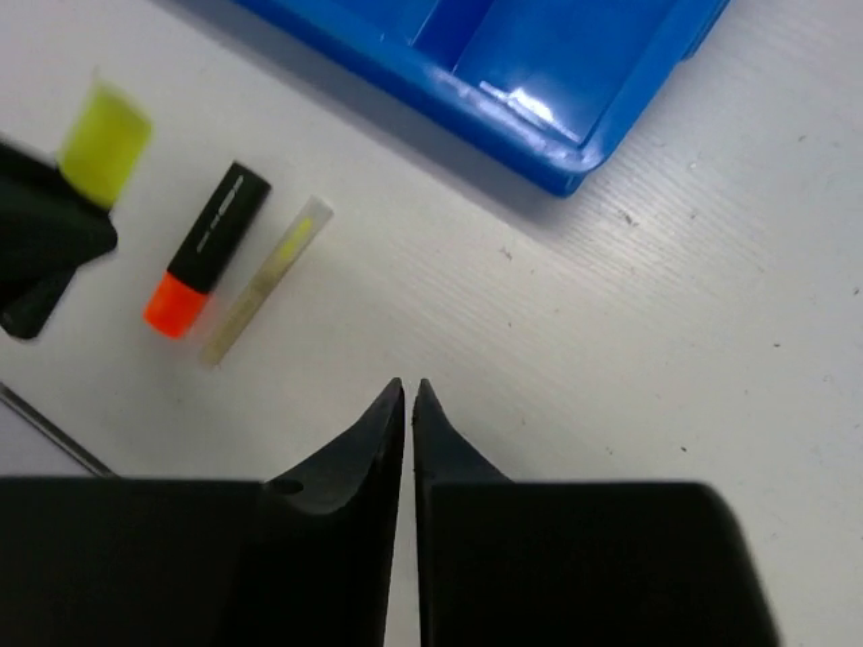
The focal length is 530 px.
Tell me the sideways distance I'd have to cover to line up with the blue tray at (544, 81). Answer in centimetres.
I'd say 6.1 cm to the right.

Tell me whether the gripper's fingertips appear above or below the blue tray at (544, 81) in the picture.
In the picture, the gripper's fingertips are below the blue tray at (544, 81).

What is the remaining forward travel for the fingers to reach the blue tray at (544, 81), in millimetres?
About 179 mm, forward only.

